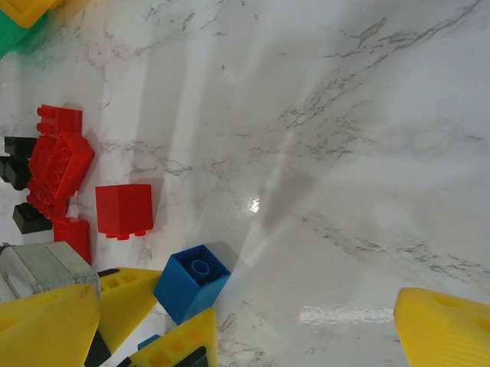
**Question:** Would the fingertips overshoot the level of the hollow-side-up blue lego at (194, 277) were the gripper moved 40 millimeters forward along its axis? Yes or no?
**Answer:** No

**Question:** Based on the image, should the gripper go left or right to approach the red lego at (125, 214)?
**Answer:** left

**Question:** Should the gripper move right or left so that it ends up closer to the hollow-side-up blue lego at (194, 277)?
**Answer:** left

**Question:** On the screen, which way vertically is the red lego at (125, 214) from the hollow-side-up blue lego at (194, 277)? Up or down?
**Answer:** up

